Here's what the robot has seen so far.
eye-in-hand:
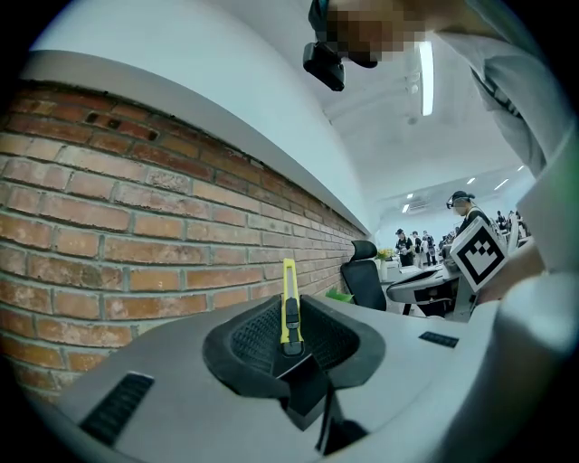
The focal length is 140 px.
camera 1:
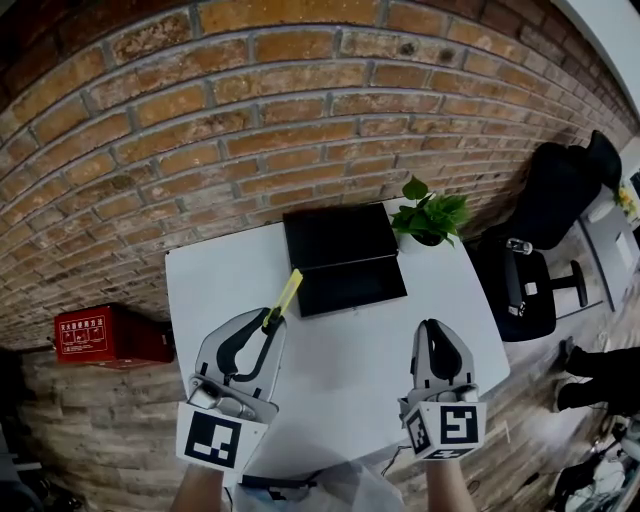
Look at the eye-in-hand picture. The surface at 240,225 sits 421 mm from the camera.
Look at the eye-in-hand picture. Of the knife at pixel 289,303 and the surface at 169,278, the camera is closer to the knife at pixel 289,303.
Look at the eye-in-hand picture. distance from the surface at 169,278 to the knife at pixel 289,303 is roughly 303 mm
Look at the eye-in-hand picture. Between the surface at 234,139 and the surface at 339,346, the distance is 515 mm.
